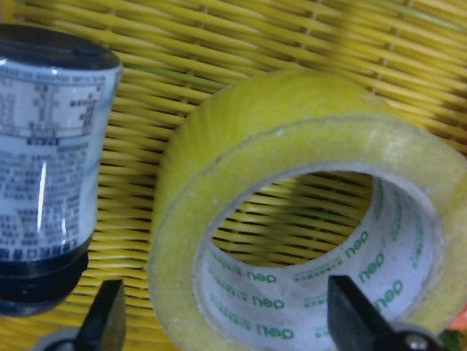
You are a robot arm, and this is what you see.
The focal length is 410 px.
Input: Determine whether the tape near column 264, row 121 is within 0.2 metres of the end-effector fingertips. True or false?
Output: True.
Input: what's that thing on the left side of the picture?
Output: it's a dark bottle with a white label covered in small print.
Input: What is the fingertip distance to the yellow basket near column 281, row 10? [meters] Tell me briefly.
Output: roughly 0.109 metres
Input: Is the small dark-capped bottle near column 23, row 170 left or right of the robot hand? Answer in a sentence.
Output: I'm going with left.
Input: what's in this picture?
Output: a big roll of clear yellowish tape and a dark bottle with a white printed label are on a yellow woven surface, with gripper tips showing at the bottom.
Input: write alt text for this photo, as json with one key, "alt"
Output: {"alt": "a roll of clear yellowish tape beside a dark bottle with a printed label on a yellow woven surface"}
